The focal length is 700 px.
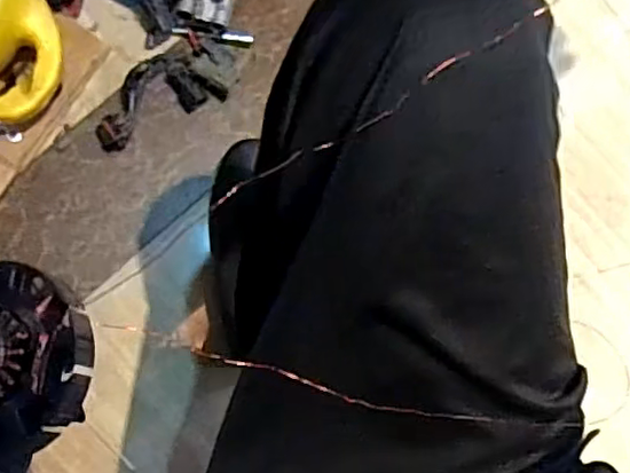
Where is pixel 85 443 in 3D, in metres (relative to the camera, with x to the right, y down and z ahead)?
(-0.248, 0.223, 0.718)

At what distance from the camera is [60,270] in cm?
75.0

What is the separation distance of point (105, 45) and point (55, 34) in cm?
7.9

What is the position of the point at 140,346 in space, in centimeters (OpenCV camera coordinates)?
(-19.6, 12.4, 75.9)

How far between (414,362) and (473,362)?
30 mm

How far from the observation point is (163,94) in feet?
2.670

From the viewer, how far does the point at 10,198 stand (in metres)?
0.761

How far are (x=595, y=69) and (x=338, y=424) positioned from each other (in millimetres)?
675

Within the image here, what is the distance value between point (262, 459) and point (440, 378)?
0.119 meters

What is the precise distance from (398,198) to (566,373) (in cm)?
14.6

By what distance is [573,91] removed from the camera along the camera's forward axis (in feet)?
2.960

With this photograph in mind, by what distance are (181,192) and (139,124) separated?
9.3cm

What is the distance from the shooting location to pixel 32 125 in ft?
2.551

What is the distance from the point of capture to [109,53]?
0.816m

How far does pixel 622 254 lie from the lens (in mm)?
884

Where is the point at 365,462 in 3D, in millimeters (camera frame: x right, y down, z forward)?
(29, 132, 399)

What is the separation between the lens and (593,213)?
888mm

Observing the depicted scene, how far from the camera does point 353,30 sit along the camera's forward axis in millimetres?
340
